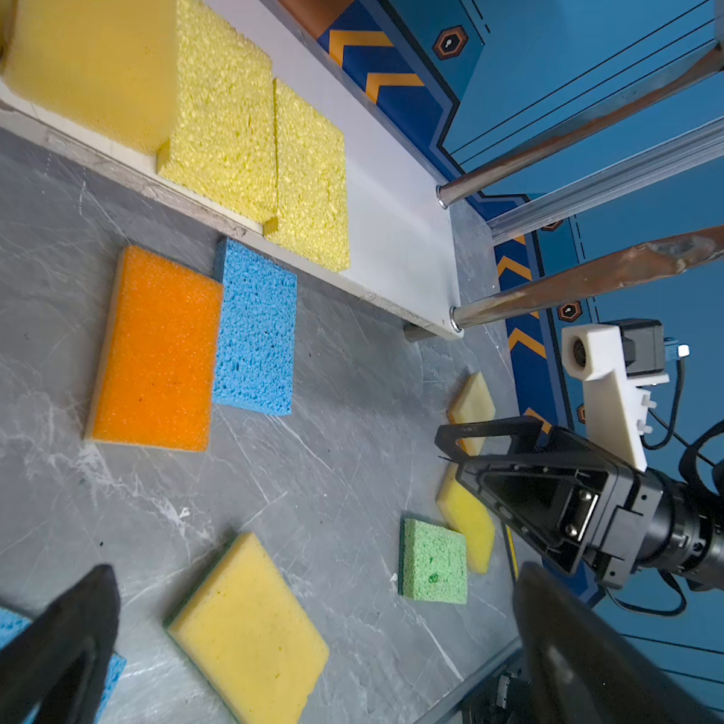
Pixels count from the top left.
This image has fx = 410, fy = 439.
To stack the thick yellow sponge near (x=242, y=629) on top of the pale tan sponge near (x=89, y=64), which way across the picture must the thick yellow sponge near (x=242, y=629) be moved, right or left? Left
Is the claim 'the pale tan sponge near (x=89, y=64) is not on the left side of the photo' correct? No
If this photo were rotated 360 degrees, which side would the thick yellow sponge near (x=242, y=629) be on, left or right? Left
